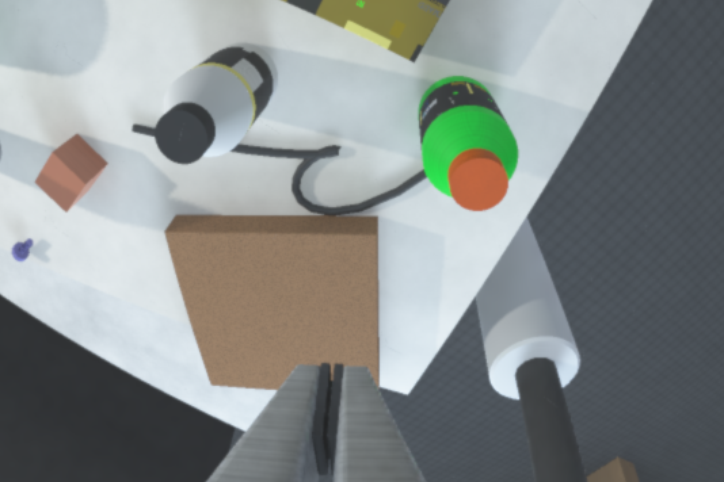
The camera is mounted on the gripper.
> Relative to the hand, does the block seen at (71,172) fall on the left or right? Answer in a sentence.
With the gripper as reference, the block seen at (71,172) sits to the left.
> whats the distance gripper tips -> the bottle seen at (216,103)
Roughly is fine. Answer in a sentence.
Measured from the fingertips, the bottle seen at (216,103) is 20 cm away.
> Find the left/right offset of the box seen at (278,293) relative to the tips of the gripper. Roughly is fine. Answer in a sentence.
With respect to the gripper tips, the lateral displacement of the box seen at (278,293) is 8 cm left.
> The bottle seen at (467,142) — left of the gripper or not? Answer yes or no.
no
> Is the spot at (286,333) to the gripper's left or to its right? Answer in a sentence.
Relative to my fingers, the spot at (286,333) is on my left.
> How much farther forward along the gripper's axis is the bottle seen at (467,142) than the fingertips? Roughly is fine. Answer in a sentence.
In the pointing direction, the distance still to close between the jaws and the bottle seen at (467,142) is 17 cm.
